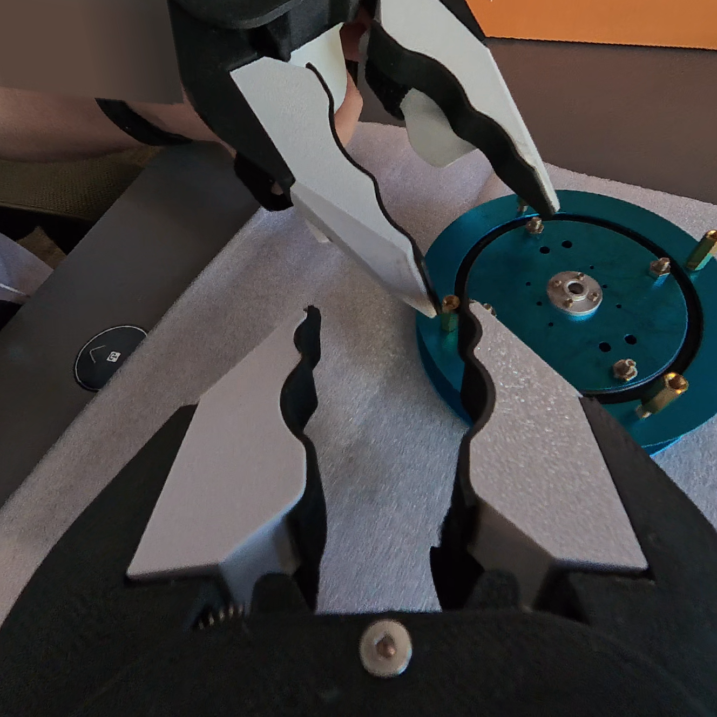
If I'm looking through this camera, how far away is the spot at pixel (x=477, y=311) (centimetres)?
Estimated at 12.1 centimetres.

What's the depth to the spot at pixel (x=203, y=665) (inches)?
That's 2.0 inches.

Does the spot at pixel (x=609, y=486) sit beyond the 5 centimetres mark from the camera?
Yes

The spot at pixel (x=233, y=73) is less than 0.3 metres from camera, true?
Yes

